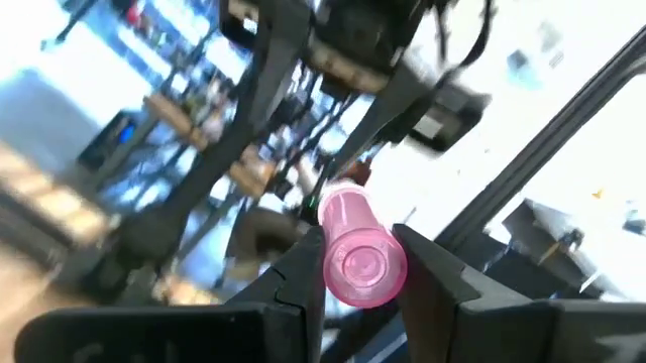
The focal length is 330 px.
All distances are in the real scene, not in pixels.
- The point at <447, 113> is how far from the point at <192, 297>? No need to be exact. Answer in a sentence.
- As the crow flies, the point at <192, 297> to the point at <447, 113> is 62 cm.
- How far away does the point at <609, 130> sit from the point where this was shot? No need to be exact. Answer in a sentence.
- From the viewpoint of this photo, the point at <609, 130> is 259 cm away.
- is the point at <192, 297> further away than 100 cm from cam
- No.
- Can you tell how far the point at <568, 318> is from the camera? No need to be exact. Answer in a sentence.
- From the lens, the point at <568, 318> is about 4 cm away.
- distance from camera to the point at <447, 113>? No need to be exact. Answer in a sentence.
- From the viewpoint of this photo, the point at <447, 113> is 21 cm away.
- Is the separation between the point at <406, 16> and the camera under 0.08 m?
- No.
